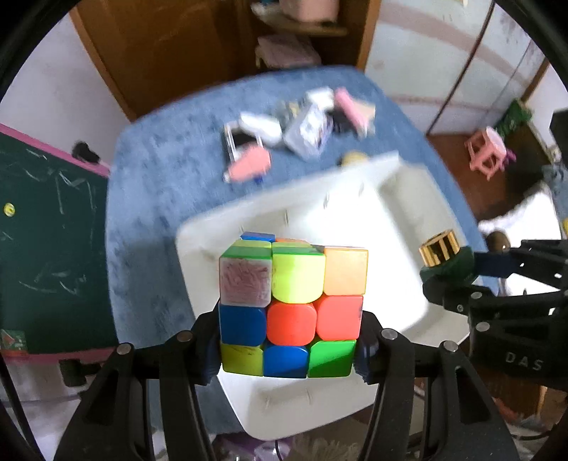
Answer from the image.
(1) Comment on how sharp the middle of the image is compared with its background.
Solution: The middle of the image is fairly sharp, while the background looks softer.
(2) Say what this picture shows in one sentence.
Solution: A black gripper holds a colourful puzzle cube over a white tray on a blue-covered table.
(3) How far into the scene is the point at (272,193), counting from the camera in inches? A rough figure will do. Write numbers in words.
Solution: nine inches
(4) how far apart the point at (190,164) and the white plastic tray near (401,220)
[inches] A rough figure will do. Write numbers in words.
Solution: fourteen inches
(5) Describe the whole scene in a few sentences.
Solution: A wide-angle view looks down on a table with a blue cover, where a large white tray sits below a multicoloured puzzle cube held between black gripper fingers. A group of small items lies on the table beyond the tray, and another black mechanical part is visible on the right. Around the table are a green board with a pink edge, wooden furniture and a small pink stool.
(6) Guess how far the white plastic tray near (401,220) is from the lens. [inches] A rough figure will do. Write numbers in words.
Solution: twelve inches
